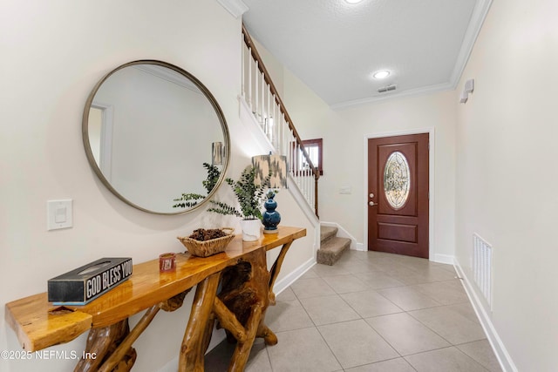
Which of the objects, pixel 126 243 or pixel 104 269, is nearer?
pixel 104 269

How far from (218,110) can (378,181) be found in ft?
10.5

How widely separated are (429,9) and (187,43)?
6.63ft

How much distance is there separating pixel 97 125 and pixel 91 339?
975mm

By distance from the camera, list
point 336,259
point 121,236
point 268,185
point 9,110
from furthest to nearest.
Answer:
1. point 336,259
2. point 268,185
3. point 121,236
4. point 9,110

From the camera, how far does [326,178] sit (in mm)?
4523

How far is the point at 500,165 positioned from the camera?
1.65m

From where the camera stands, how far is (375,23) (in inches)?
86.6

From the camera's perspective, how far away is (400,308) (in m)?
2.25

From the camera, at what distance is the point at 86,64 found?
3.56 feet

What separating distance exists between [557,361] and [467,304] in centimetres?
159

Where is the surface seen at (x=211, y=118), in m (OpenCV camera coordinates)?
(-0.49, -0.50, 1.72)

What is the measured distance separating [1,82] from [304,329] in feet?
7.43

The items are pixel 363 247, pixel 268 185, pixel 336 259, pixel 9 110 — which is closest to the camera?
pixel 9 110

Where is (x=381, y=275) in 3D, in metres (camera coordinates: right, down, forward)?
(1.33, 1.17, 3.07)

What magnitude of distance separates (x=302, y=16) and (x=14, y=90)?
207 centimetres

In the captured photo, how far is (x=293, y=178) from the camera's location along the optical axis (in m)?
2.89

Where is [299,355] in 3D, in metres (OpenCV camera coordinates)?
(0.14, 1.18, 1.66)

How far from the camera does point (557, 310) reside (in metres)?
0.99

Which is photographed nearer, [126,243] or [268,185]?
[126,243]

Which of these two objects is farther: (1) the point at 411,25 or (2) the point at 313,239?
(2) the point at 313,239

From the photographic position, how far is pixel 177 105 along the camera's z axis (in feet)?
4.93

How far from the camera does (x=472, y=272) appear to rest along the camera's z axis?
2406 millimetres
